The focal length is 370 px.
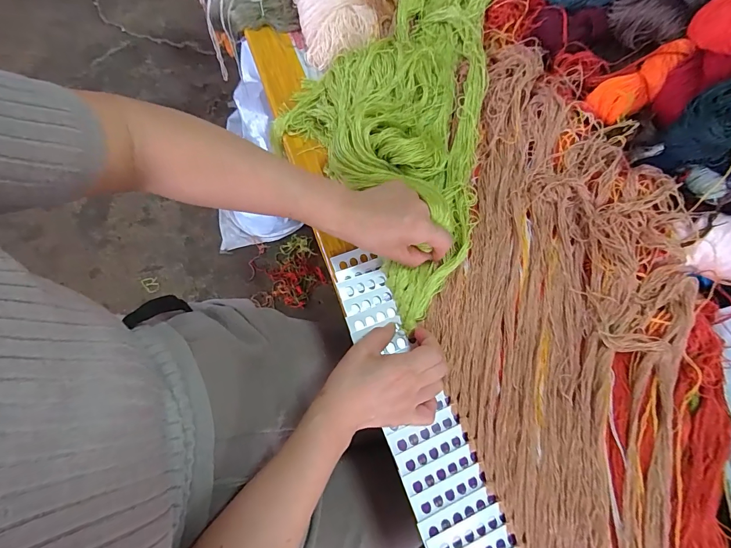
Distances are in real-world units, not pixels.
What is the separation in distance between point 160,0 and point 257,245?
101.4 cm

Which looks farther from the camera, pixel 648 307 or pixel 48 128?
pixel 648 307

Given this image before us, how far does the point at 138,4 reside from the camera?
53.68 inches

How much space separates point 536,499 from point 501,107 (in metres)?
0.448

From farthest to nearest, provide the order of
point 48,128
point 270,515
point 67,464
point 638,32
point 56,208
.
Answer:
point 56,208 → point 638,32 → point 270,515 → point 48,128 → point 67,464

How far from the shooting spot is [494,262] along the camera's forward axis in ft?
1.432

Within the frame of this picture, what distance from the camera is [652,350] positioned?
39.7 centimetres

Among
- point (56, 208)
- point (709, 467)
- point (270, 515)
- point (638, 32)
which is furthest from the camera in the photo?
point (56, 208)

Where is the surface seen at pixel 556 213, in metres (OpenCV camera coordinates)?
(0.227, -0.071, 0.445)

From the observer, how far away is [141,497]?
237 millimetres

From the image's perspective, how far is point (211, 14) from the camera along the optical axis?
605 millimetres

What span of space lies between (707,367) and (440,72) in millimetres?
474

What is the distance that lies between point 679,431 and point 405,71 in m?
0.514

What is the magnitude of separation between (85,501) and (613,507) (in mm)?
437

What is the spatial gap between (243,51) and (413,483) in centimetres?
94.1

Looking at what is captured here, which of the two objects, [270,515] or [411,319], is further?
[411,319]

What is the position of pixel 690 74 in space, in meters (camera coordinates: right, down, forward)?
(0.337, -0.207, 0.388)

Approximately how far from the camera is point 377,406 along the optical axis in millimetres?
356

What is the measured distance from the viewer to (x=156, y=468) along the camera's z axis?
26.2 centimetres

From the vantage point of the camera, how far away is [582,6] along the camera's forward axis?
45.4cm

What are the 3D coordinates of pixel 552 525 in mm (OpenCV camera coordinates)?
(180, 242, 360)

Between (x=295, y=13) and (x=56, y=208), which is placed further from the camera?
(x=56, y=208)

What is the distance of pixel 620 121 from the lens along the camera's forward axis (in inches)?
16.77
